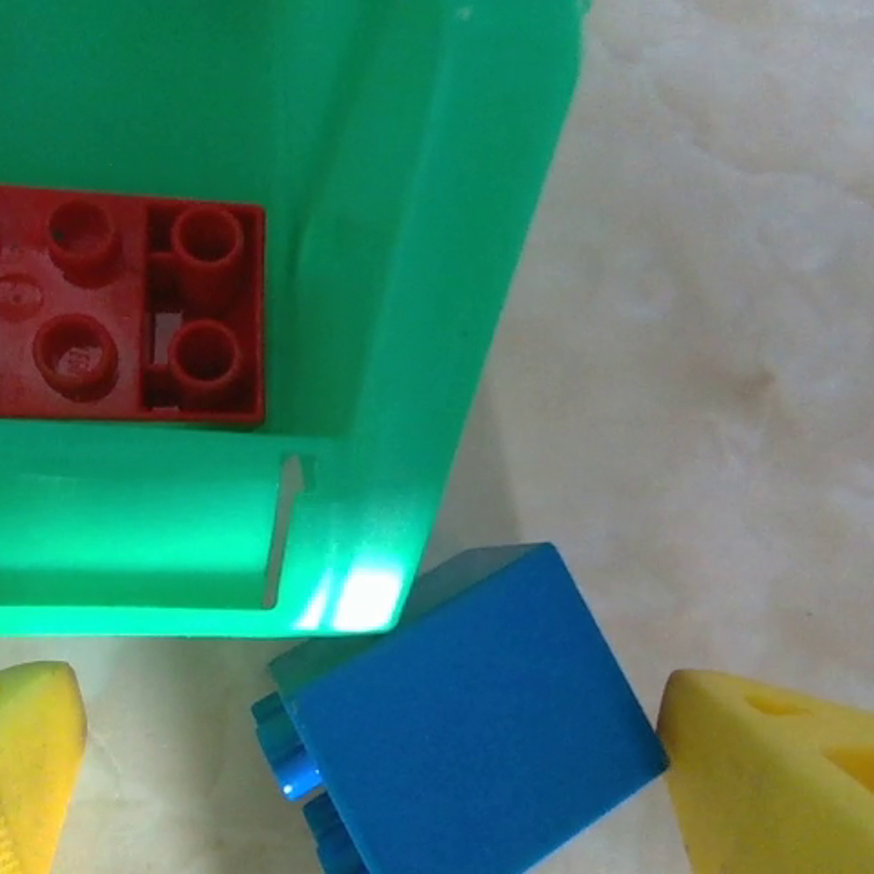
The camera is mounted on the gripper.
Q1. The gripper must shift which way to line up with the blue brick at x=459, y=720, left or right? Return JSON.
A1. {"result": "right"}

